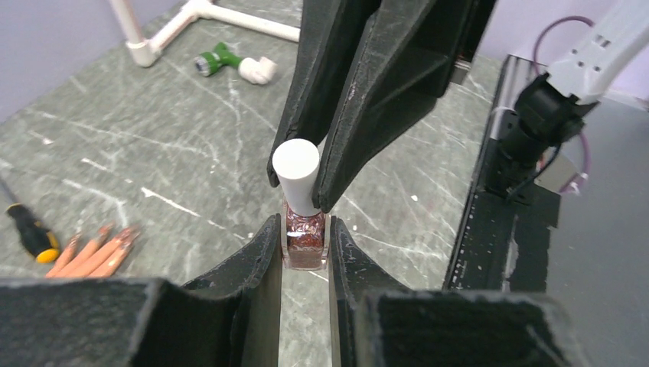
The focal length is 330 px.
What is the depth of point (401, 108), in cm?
14.1
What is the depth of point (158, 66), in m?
0.616
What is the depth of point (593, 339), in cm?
39.9
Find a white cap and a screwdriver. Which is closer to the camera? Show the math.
White cap: pixel (296, 156), depth: about 10.8 cm
Screwdriver: pixel (39, 241), depth: about 39.0 cm
Compare the depths: 10.8 < 39.0
Closer: white cap
